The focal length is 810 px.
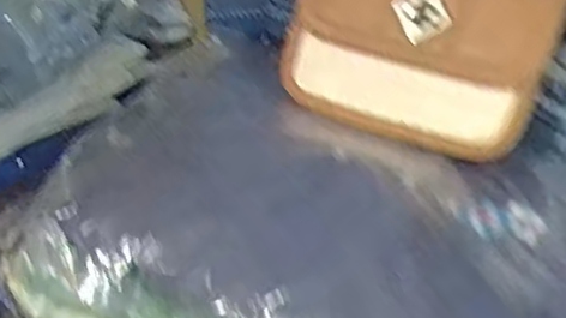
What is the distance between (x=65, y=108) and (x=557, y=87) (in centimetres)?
39.2

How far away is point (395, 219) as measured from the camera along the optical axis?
0.553 meters

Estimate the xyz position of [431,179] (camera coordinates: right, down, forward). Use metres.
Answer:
(0.103, 0.015, 0.586)

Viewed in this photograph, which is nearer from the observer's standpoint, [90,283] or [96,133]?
[90,283]

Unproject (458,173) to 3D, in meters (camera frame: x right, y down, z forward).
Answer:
(0.124, 0.011, 0.598)

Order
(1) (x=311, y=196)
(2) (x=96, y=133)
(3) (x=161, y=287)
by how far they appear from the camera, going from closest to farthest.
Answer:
(3) (x=161, y=287) → (1) (x=311, y=196) → (2) (x=96, y=133)

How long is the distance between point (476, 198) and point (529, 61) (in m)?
0.108

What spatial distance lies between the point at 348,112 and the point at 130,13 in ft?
0.717

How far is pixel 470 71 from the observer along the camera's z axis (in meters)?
0.616

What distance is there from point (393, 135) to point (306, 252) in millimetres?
136

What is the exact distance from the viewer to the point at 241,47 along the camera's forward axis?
0.751 metres

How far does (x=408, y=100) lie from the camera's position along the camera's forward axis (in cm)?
63.5

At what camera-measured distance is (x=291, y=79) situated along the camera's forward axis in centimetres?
64.3

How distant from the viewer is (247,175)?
22.92 inches

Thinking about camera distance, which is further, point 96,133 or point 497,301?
point 96,133

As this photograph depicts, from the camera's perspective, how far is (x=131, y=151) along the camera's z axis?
620 millimetres

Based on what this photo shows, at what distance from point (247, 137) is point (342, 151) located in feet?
0.234

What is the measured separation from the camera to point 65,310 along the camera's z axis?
578mm

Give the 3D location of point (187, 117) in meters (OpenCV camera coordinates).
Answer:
(-0.075, -0.033, 0.639)

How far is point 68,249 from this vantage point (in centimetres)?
53.2

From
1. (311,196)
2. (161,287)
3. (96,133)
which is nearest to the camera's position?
(161,287)

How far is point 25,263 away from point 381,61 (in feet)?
1.000
